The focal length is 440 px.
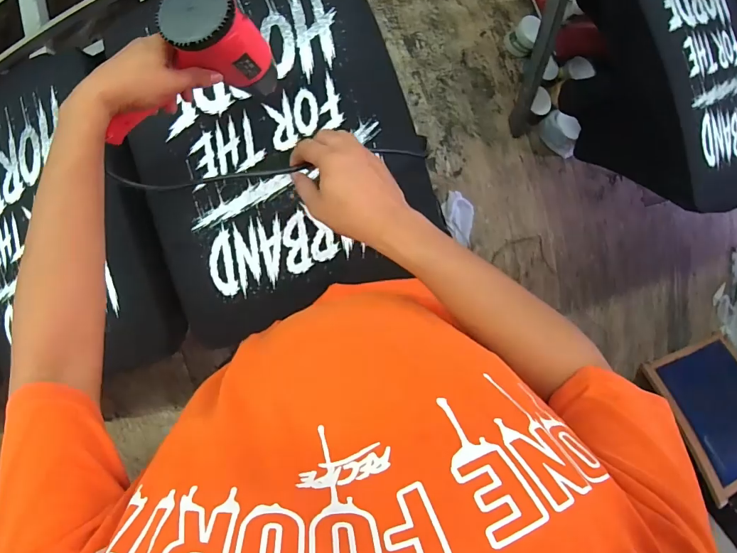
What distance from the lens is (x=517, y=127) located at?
135.3 cm

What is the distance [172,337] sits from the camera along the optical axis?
2.148 feet

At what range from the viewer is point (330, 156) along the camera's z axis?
0.396 m

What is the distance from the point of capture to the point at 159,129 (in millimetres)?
570

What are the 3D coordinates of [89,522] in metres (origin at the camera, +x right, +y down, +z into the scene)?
(-0.148, 0.142, 0.182)

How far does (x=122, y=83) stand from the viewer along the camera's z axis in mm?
301

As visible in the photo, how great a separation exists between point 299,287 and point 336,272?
0.058 meters

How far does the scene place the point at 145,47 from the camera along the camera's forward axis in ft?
1.049

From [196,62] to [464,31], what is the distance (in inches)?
47.66

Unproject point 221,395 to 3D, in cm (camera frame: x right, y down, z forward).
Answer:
(-11.0, 9.2, 31.6)

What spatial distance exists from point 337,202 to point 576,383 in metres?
0.263

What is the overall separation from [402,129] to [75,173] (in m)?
0.440

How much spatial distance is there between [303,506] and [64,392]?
187 millimetres

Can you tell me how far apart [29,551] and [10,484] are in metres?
0.051

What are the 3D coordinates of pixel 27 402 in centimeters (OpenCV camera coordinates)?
(-22.6, 8.7, 22.3)

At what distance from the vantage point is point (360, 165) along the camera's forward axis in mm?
398

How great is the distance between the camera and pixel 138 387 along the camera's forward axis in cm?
152.3

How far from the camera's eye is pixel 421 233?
0.399m
